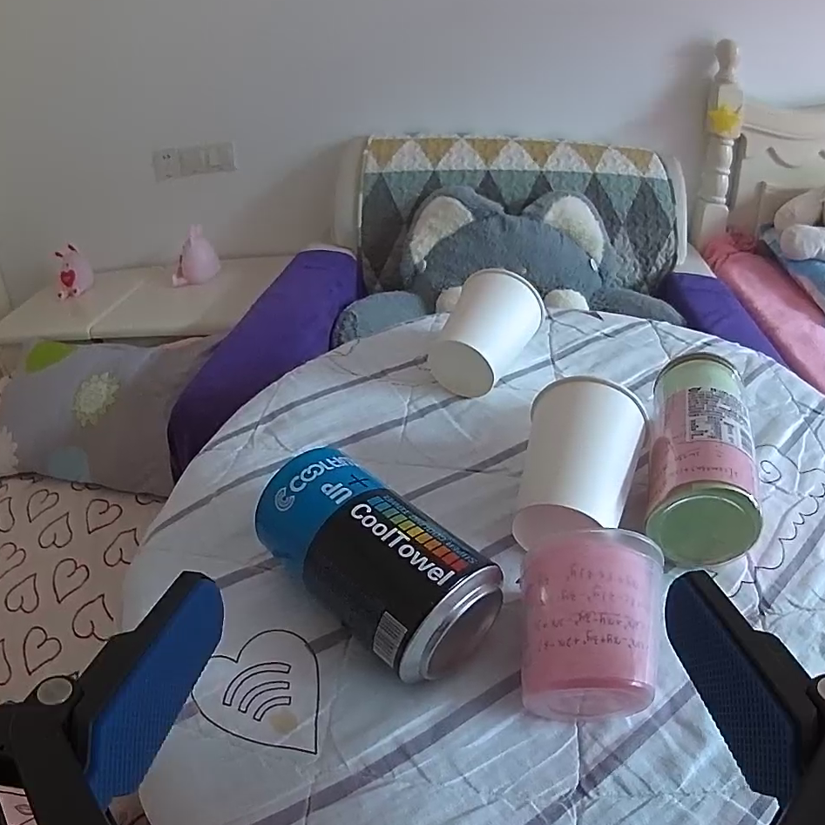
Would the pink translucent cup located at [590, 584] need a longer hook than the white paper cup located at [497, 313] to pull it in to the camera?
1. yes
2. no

2. no

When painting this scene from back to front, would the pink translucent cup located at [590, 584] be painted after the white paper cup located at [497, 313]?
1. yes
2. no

1. yes

